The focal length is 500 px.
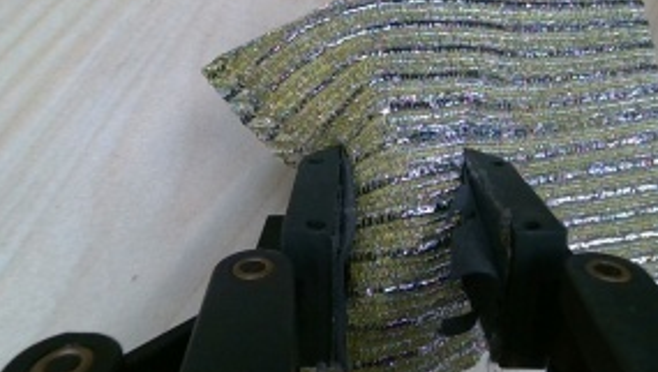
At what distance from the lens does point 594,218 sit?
0.376 feet

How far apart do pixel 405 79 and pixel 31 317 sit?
106 millimetres

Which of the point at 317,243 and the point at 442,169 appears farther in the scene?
the point at 442,169

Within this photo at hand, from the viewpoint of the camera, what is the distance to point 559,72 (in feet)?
0.40

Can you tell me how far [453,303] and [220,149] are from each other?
77mm

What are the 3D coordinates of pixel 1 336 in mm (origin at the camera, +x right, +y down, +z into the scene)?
(-78, 36, 125)

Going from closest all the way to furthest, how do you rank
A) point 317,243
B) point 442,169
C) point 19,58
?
point 317,243, point 442,169, point 19,58

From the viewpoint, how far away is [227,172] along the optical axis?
138mm

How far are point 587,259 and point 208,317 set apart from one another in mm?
53

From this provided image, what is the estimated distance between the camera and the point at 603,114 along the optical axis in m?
0.12

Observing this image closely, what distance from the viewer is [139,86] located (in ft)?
0.47

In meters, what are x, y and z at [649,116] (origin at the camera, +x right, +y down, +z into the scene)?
(0.084, -0.018, 0.125)

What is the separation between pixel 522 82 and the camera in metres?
0.12

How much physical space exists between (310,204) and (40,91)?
0.10 m

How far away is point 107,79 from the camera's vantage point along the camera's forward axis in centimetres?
14.2

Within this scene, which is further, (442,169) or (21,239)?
(21,239)

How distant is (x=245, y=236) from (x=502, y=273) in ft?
0.25

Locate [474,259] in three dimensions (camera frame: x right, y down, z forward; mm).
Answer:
(25, 13, 84)

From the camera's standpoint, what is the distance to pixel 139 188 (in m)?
0.14

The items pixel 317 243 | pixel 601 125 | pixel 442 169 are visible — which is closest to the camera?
pixel 317 243

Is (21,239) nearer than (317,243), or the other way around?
(317,243)

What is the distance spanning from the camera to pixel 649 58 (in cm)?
13.0

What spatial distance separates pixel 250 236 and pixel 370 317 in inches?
2.06
